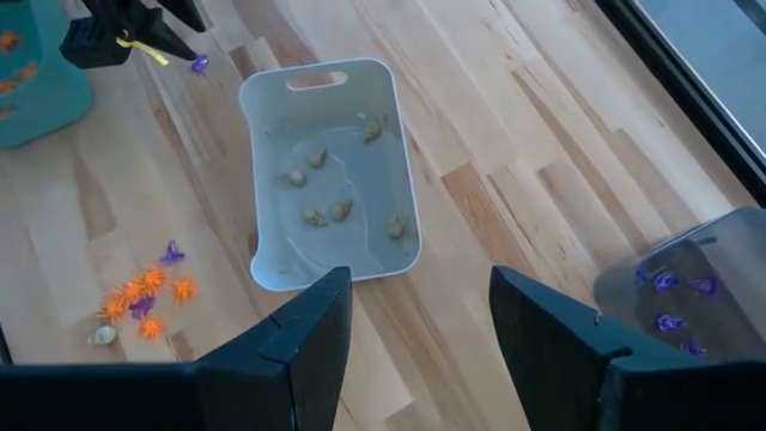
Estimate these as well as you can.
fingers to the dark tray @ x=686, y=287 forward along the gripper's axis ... 235 mm
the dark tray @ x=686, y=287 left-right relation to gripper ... right
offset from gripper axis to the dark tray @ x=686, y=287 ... right 281 mm / down 145 mm
